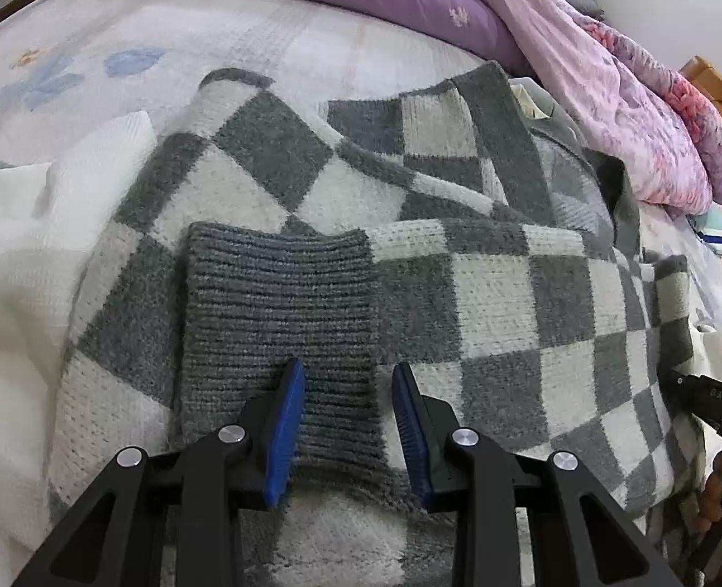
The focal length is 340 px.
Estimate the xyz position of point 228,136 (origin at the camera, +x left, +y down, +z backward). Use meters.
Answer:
(0.052, -0.063, -0.118)

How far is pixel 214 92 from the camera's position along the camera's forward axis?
123 mm

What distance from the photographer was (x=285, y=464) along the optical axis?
0.077 meters

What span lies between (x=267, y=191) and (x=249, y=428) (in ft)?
0.288

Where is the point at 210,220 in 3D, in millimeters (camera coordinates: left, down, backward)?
(52, -25, -108)

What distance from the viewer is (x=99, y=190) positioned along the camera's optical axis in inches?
4.06

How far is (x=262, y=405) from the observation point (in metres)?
0.089

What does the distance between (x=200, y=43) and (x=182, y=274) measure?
0.276 meters

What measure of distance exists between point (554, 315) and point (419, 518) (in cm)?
10.9

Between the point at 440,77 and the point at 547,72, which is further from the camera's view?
the point at 547,72

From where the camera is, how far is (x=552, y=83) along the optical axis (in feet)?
1.267

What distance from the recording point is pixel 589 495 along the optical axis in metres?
0.053

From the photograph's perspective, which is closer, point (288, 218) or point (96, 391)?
point (96, 391)

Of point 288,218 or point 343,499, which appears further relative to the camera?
point 288,218

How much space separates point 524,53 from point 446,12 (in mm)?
141

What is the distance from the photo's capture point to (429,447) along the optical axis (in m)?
0.077

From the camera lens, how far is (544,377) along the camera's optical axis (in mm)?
138

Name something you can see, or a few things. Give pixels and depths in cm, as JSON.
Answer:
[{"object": "ribbed grey cuff", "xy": [275, 305], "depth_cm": 11.1}]
